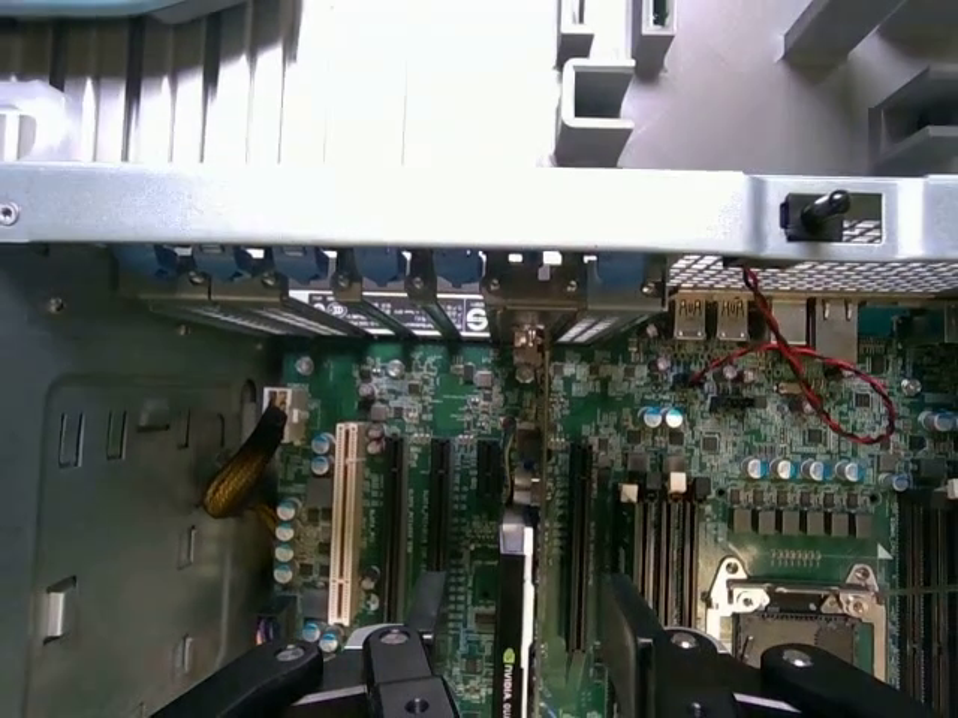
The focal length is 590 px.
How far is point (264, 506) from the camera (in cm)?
26.0
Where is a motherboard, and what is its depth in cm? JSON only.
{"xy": [764, 530], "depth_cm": 25.2}
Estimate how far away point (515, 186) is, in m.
0.117
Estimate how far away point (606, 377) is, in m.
0.265
